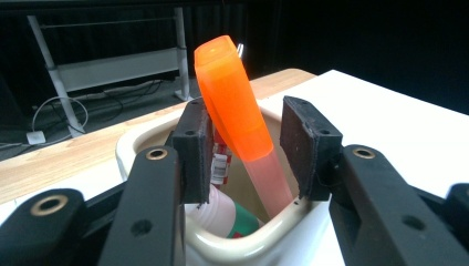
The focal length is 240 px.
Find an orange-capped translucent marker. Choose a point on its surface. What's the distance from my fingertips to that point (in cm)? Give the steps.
Where the fingertips would meet: at (245, 123), depth ≈ 10.8 cm
Orange-capped translucent marker: at (228, 96), depth ≈ 8.3 cm
Forward = object depth - fingertip depth = 8.3 - 10.8 = -2.5 cm
Right of the fingertips ≈ -0.7 cm
Down from the fingertips ≈ -0.8 cm
Distance = √(forward² + right² + down²) = √((-2.5)² + (-0.7)² + (-0.8)²) = 2.7 cm
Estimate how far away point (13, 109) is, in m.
1.197
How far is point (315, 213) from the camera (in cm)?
8.3
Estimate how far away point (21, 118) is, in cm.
123.8
